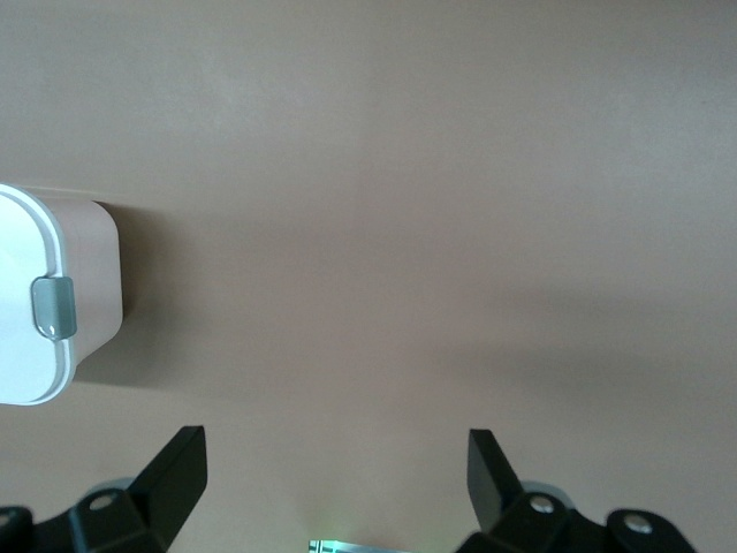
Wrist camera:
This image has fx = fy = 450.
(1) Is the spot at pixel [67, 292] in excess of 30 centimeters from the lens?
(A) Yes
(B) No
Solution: A
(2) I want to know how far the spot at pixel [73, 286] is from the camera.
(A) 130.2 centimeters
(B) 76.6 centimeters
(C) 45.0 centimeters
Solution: C
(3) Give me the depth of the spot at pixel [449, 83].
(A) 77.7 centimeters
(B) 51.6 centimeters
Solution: B
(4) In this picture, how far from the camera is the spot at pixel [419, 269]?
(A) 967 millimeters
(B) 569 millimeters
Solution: B
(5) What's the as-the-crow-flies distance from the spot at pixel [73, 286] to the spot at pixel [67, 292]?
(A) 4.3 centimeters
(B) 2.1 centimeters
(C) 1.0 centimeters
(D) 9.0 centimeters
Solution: C
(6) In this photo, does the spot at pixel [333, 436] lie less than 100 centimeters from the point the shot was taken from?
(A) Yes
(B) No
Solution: A
